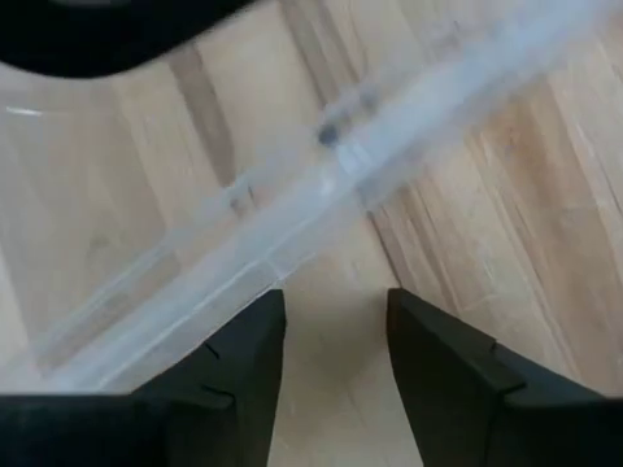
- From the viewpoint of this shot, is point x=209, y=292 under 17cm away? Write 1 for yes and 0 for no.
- 1
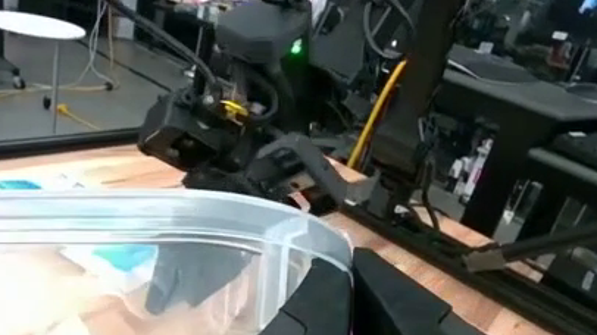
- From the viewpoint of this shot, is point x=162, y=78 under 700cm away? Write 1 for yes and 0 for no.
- 1
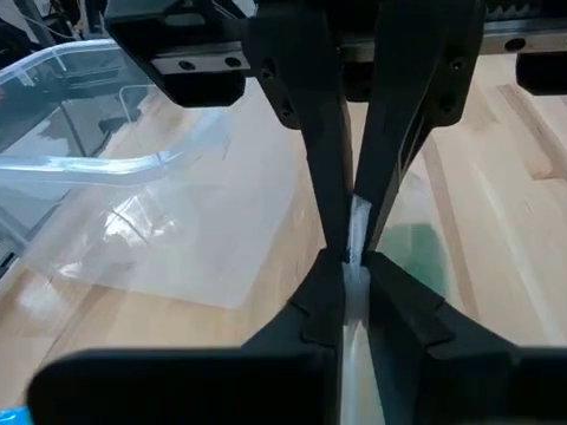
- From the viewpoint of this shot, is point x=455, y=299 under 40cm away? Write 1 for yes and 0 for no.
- 1
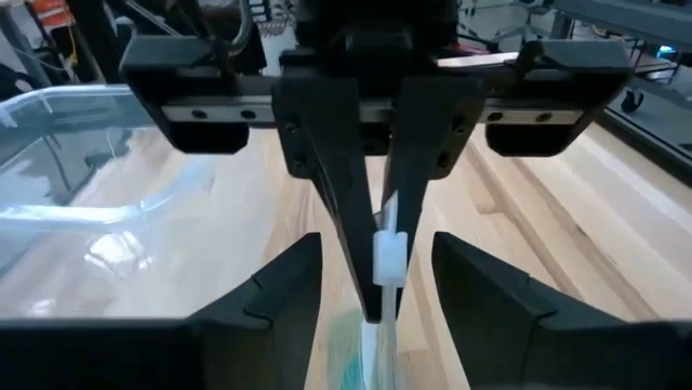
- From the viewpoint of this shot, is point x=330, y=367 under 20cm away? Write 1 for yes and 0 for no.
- 0
